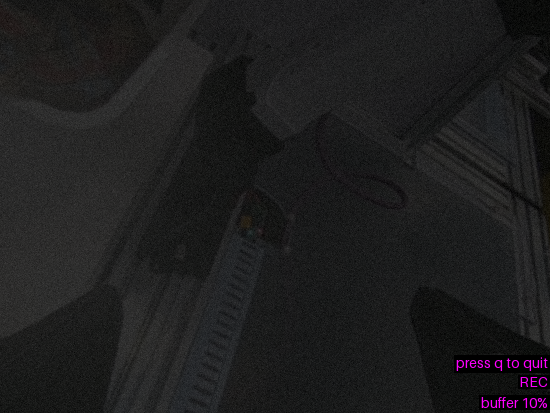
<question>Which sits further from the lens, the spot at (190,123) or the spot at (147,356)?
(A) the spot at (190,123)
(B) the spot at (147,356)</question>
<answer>A</answer>
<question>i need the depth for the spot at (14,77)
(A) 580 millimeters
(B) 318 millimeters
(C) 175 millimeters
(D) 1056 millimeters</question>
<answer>B</answer>
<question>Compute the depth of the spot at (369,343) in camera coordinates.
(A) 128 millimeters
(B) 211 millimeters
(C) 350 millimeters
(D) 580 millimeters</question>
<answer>D</answer>
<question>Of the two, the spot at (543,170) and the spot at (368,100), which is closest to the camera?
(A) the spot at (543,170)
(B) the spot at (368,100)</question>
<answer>B</answer>
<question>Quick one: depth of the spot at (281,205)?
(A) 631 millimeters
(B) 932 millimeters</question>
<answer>A</answer>
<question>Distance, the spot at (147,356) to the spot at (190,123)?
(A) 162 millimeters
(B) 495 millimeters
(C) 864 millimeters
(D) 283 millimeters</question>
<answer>D</answer>
